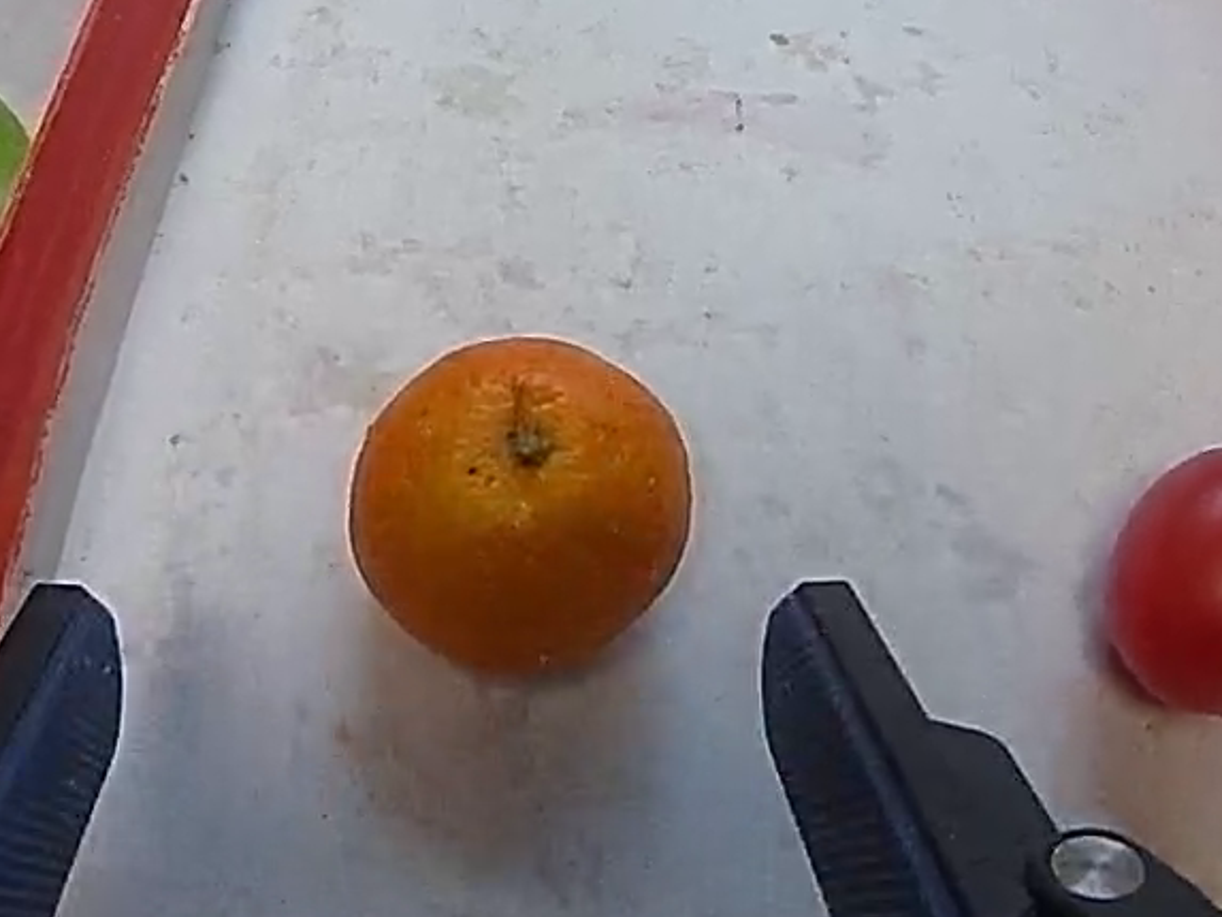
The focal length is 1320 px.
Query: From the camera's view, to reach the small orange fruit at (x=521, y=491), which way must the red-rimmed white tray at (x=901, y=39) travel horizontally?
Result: left
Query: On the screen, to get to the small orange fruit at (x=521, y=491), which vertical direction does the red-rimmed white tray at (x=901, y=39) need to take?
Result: down
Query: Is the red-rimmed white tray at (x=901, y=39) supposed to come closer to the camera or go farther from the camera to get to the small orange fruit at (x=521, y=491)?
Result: closer
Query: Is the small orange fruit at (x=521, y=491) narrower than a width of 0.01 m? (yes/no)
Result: no
